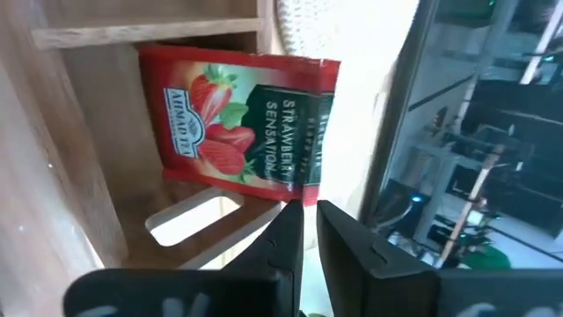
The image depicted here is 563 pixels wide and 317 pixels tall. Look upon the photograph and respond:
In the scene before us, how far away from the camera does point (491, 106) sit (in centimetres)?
275.1

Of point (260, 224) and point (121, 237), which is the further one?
point (260, 224)

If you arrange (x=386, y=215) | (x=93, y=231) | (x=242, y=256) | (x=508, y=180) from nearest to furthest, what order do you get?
(x=242, y=256)
(x=93, y=231)
(x=386, y=215)
(x=508, y=180)

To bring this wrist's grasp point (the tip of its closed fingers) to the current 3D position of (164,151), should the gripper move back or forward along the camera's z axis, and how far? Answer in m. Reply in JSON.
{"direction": "forward", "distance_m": 0.028}

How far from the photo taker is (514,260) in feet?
9.789

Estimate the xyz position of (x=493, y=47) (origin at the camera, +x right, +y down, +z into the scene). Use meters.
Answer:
(1.844, -0.978, 2.457)

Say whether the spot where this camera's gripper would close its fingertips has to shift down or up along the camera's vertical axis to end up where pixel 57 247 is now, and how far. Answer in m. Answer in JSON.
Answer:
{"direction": "down", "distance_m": 0.022}

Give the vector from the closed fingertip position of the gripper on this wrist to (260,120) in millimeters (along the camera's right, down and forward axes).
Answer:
(-19, -34, 3)

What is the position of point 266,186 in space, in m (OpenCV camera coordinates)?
(-0.007, 0.011, 0.128)

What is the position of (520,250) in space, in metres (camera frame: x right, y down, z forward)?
(2.473, 0.932, 2.931)

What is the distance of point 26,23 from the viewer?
0.063 meters

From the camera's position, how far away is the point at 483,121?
9.475 ft

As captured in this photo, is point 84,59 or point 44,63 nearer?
point 44,63

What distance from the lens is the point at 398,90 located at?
0.337 metres

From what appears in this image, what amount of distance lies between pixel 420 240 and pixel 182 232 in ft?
12.788

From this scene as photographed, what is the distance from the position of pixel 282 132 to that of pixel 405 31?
249mm

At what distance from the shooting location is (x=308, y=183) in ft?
0.405

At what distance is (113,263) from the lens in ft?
0.333

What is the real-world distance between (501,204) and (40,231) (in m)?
3.703

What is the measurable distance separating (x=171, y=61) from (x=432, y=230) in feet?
12.683

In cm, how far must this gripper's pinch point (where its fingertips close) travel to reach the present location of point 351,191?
28.1

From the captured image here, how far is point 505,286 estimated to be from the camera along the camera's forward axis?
36mm

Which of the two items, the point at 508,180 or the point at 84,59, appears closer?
the point at 84,59

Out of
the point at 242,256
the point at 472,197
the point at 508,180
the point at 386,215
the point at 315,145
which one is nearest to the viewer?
the point at 242,256

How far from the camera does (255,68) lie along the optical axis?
102 millimetres

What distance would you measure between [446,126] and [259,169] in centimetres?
369.5

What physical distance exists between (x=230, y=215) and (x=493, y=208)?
3672mm
